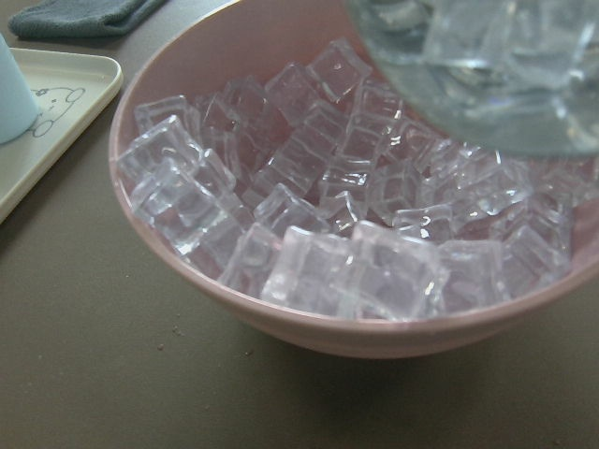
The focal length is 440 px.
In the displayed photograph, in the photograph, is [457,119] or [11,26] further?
[11,26]

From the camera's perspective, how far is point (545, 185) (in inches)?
6.14

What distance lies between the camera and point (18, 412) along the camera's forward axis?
198mm

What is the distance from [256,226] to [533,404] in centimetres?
13.7

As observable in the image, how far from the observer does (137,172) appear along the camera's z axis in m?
0.139

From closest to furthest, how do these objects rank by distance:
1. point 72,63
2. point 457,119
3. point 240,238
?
point 240,238 → point 457,119 → point 72,63

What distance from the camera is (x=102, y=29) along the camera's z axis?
0.384 meters

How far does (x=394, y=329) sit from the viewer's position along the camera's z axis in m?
0.105

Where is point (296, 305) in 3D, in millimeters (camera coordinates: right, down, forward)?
(-1, 22, 124)

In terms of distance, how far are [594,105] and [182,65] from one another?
15.8 centimetres

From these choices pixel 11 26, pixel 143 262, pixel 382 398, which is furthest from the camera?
pixel 11 26

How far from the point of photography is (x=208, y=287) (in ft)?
0.372

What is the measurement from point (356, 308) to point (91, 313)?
16.3 centimetres

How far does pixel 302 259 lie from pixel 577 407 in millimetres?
137

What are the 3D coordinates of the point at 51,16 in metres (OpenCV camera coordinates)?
(-0.231, -0.196, 0.403)

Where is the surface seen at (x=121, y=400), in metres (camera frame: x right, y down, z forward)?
(-0.081, 0.079, 0.197)

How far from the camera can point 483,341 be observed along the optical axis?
7.71 inches

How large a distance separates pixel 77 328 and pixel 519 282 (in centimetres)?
20.4

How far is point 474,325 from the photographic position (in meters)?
0.102

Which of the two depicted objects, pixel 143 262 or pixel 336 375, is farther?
pixel 143 262

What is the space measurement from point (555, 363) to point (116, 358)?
0.656 ft

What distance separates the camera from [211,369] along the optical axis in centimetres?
20.1
